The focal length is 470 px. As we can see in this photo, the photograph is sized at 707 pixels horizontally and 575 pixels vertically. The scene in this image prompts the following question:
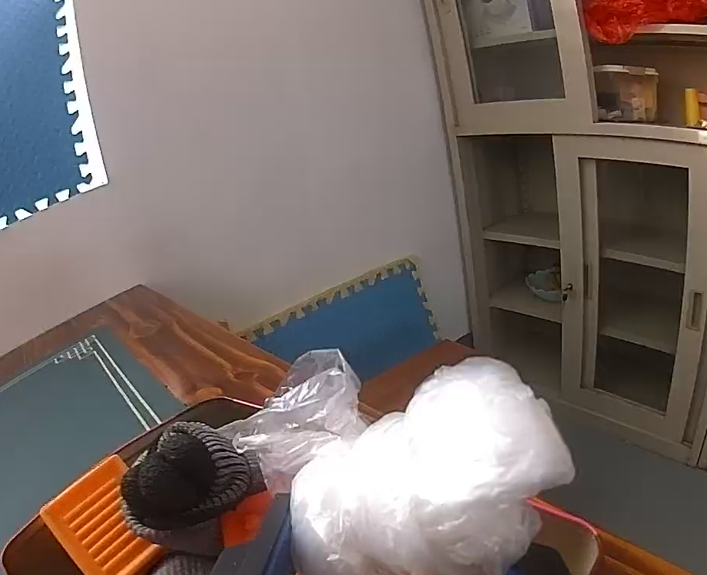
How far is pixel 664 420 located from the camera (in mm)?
1070

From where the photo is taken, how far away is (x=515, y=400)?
0.289ft

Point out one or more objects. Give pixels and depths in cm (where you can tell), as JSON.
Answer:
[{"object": "box", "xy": [28, 560], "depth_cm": 18.0}, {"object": "crumpled clear plastic bag", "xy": [436, 483]}]

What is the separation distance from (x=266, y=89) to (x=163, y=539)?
1016 millimetres

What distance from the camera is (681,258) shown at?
1034 mm

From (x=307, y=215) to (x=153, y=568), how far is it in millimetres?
999

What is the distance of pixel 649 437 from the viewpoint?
1.114 m

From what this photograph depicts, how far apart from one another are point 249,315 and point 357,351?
0.311m

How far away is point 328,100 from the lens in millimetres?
1106

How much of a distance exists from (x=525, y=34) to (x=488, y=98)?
0.226 metres

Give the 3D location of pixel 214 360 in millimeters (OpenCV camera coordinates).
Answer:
(-147, 72, 480)

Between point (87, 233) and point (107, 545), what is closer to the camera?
point (107, 545)

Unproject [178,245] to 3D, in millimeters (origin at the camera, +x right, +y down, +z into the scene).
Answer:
(-364, -99, 946)

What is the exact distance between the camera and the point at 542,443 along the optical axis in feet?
0.260

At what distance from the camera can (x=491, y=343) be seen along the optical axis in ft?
5.222

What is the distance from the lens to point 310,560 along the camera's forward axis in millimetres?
89

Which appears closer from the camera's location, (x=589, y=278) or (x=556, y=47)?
(x=556, y=47)

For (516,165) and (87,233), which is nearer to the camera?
(87,233)
